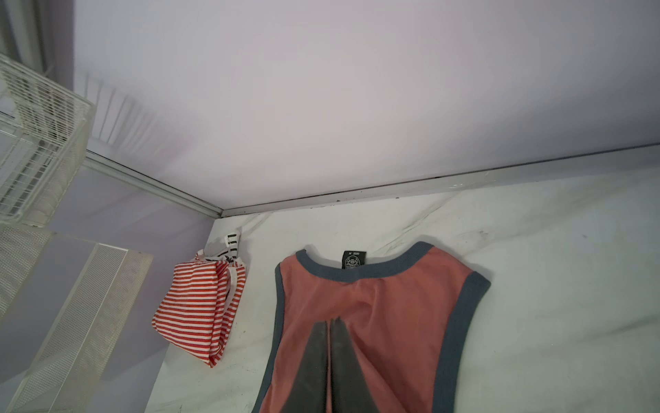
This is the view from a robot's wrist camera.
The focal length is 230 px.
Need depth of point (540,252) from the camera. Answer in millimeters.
203 mm.
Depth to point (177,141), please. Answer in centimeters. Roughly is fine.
40 cm.
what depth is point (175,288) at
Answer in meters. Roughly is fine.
0.55 m.
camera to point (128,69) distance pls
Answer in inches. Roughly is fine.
10 in.
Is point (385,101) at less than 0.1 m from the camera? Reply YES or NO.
NO.
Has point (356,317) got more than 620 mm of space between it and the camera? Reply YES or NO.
NO.
